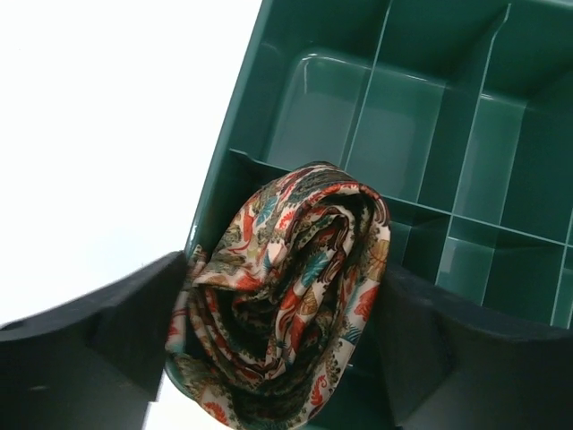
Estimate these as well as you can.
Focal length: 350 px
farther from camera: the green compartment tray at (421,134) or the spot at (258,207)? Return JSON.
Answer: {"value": "green compartment tray at (421,134)"}
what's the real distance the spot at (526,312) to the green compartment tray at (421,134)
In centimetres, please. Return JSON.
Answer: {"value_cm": 13.2}
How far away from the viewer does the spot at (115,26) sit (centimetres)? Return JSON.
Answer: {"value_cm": 26.6}
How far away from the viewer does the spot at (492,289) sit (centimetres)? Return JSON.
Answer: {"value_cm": 23.2}
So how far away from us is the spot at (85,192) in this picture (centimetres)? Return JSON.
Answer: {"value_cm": 25.4}
